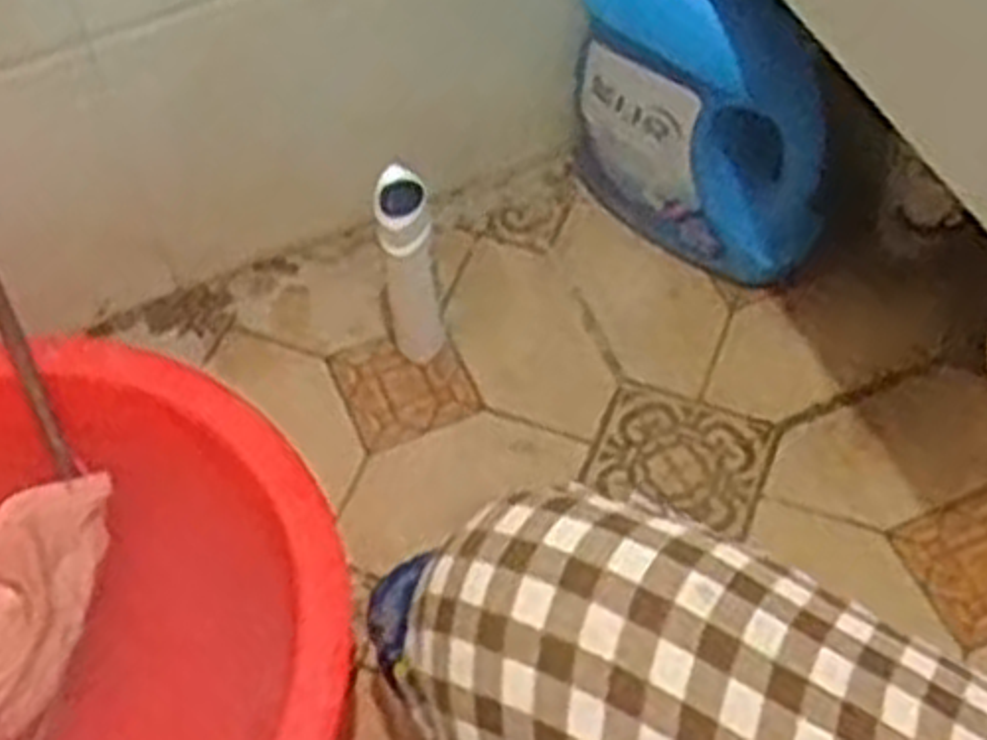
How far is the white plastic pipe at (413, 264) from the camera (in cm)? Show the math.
Endpoints: (394, 162), (423, 363)
True size ≈ 14.9 cm
Size in pixels = sqrt((423 - 394)^2 + (363 - 162)^2) = 203 px
Focal length ≈ 1480 px
Depth = focal length * true size / size in pixels = 1480 * 14.9 / 203 = 108.6 cm
